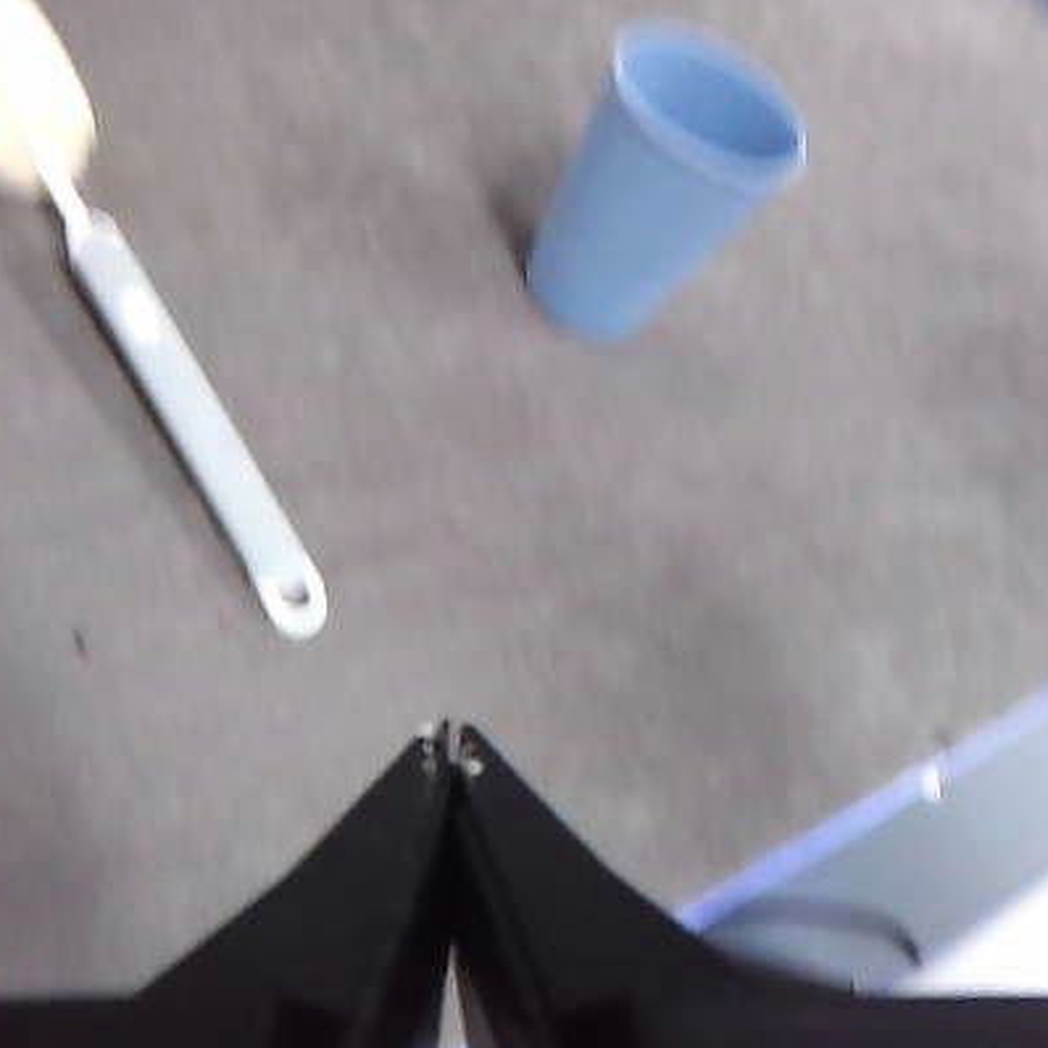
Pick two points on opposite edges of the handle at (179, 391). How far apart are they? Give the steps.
Actual size ≈ 16.4 cm
Edge pixels: (84, 222), (315, 633)
Size in the image = sqrt((315 - 84)^2 + (633 - 222)^2) = 471 px
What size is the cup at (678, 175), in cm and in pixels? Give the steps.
Actual size ≈ 12.4 cm
Edge pixels: (611, 337), (731, 51)
Size in the image = sqrt((731 - 611)^2 + (337 - 51)^2) = 310 px
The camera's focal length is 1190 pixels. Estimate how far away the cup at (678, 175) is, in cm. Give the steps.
Depth = focal length * actual size / size in the image = 1190 * 12.4 / 310 = 47.6 cm
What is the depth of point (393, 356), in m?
0.456
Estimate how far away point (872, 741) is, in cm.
43.8
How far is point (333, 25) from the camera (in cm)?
56.4
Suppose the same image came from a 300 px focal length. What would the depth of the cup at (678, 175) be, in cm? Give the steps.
Depth = focal length * actual size / size in the image = 300 * 12.4 / 310 = 12.0 cm
